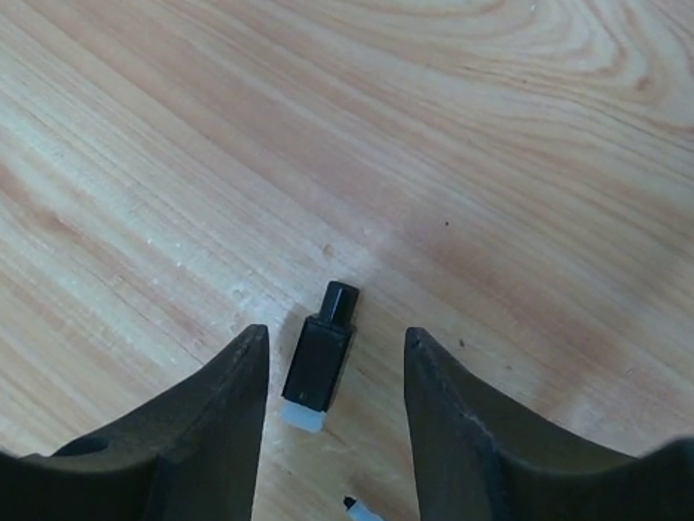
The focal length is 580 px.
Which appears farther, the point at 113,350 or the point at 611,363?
the point at 113,350

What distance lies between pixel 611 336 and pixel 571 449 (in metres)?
0.087

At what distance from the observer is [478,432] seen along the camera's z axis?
0.268 ft

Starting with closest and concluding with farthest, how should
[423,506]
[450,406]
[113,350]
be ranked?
[450,406], [423,506], [113,350]

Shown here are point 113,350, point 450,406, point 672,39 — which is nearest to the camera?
point 450,406

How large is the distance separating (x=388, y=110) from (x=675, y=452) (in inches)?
5.40

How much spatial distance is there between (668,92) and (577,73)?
23 mm

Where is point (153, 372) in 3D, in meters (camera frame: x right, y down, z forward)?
(-0.058, 0.033, 0.171)

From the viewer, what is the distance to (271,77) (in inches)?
6.58

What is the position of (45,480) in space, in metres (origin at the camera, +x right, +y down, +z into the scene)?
(-0.022, 0.016, 0.041)

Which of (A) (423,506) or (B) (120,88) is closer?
(A) (423,506)

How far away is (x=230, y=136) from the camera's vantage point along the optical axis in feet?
0.554

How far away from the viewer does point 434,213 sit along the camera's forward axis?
159 mm

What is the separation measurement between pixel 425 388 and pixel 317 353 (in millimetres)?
49

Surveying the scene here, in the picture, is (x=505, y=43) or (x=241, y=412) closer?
(x=241, y=412)

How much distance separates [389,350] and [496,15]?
96 mm

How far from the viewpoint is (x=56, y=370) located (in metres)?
0.176

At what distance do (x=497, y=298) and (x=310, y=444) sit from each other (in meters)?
0.067

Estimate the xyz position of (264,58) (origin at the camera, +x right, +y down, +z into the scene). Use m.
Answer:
(-0.024, -0.059, 0.167)

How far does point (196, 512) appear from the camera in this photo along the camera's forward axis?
72 mm

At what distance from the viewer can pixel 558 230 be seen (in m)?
0.154

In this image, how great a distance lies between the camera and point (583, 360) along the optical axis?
153 millimetres

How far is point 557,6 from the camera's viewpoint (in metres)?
0.155
